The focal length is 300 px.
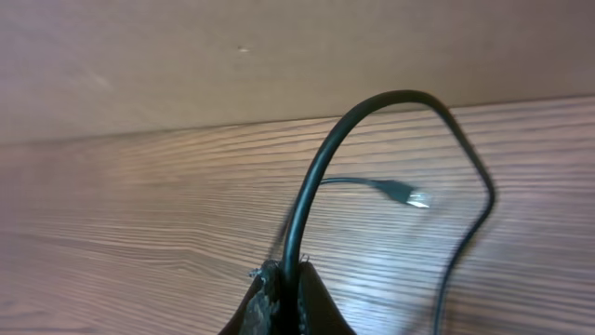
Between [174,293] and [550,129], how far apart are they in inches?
14.79

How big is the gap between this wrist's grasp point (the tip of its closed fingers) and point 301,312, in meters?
0.029

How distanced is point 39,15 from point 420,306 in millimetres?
380

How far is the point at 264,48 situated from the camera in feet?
0.798

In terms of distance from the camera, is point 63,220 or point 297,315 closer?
point 297,315

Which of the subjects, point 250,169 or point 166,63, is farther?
point 250,169

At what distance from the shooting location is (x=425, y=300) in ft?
0.739

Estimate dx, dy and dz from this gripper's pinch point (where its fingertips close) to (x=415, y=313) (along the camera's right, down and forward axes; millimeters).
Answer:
(91, 76, 130)

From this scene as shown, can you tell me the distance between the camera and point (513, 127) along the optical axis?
0.242m

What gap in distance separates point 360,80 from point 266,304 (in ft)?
0.757

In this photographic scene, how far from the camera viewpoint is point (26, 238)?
0.467 meters

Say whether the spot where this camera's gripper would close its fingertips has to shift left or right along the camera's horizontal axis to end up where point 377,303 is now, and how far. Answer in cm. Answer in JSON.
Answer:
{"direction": "right", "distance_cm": 6.6}

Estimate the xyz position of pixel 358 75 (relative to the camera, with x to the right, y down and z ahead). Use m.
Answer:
(0.054, -0.076, 0.256)

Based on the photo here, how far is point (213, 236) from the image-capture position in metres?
0.324

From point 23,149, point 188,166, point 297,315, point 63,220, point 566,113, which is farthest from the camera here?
point 23,149

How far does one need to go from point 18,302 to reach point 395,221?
52.2cm

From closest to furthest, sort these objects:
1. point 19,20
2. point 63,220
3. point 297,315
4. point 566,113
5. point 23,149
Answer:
1. point 297,315
2. point 566,113
3. point 19,20
4. point 63,220
5. point 23,149

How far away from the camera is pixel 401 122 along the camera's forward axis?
28.3cm

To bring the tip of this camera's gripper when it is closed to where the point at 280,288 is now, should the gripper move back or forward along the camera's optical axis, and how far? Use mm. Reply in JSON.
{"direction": "back", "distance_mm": 19}

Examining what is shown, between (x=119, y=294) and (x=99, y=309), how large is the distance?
3.3 centimetres

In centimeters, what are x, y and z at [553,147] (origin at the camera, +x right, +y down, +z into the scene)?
(19.6, -1.4, 22.6)

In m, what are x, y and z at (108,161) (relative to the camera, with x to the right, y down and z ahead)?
(-0.280, -0.007, 0.450)

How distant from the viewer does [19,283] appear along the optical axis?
1.426 ft

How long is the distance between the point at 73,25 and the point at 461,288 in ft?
1.216

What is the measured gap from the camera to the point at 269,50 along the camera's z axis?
24.5 centimetres

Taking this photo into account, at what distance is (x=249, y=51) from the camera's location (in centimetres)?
24.8

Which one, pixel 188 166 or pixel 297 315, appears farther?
pixel 188 166
